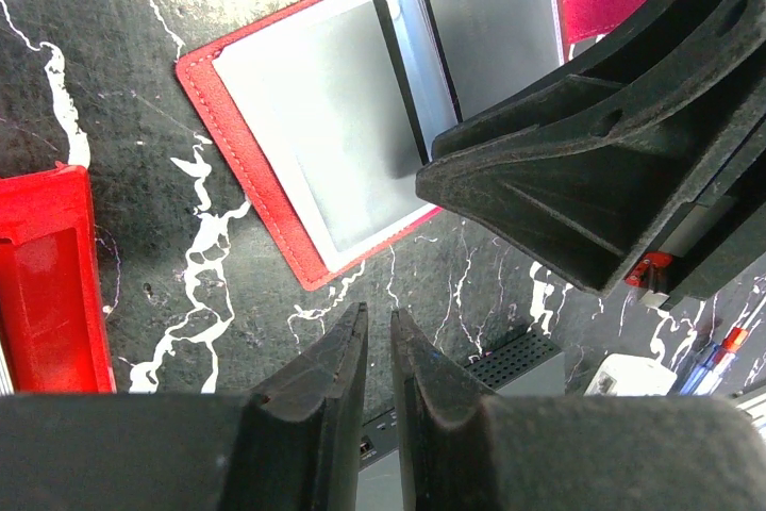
The forward distance from the fingertips along the tool axis to the red card holder at 196,73 is 2.5 inches.
In the photo, the red card holder at 196,73 is found to the left of the gripper.
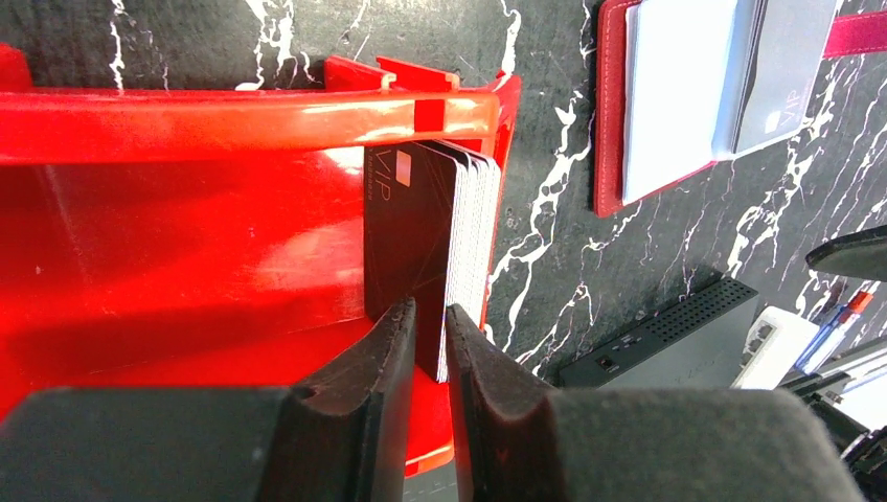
The forward distance from the fingertips along the tool axis to the red card holder at 858,37 is 6.6 inches.
In the photo, the red card holder at 858,37 is found to the right of the gripper.
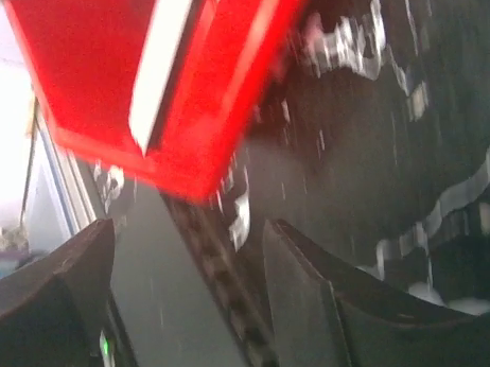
The forward distance from the fingertips along the tool axis to the bright red bin at 82,13 is 4.8 inches.
In the photo, the bright red bin at 82,13 is found to the left of the gripper.
